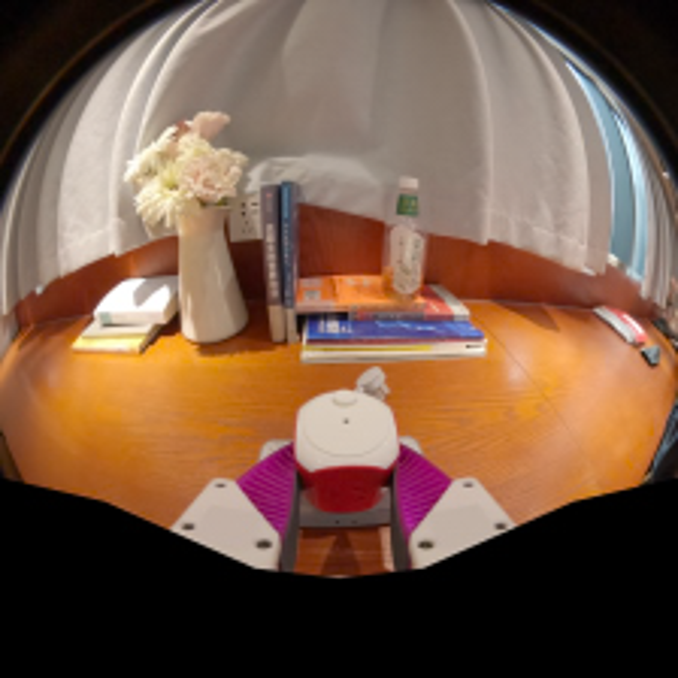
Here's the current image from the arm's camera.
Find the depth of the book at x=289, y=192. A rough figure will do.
29 centimetres
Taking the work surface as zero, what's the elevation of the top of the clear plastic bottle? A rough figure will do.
24 centimetres
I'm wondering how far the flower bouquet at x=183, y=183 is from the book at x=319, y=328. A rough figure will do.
29 centimetres
